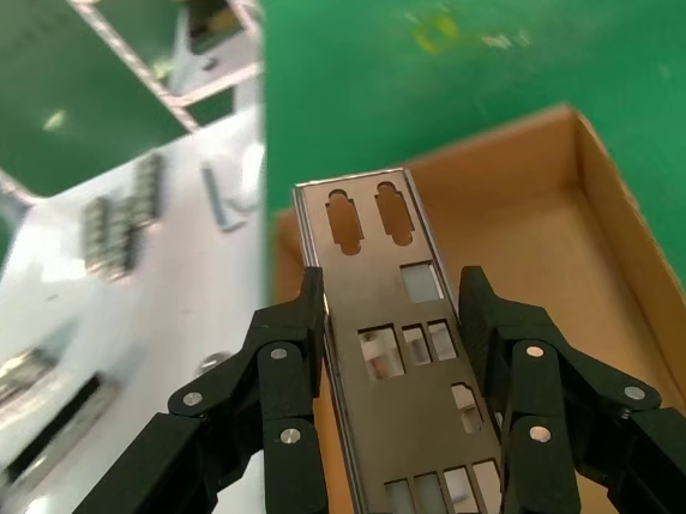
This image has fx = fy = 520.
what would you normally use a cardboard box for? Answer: storing or shipping things
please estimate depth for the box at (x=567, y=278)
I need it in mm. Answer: 278 mm.
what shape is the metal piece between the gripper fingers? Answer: it's a long, flat rectangle with several cutouts in it.
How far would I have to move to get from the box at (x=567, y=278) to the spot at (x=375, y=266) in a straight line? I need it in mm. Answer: 154 mm.
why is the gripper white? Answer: it isn't, the gripper is black
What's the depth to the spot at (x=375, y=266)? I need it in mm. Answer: 171 mm.
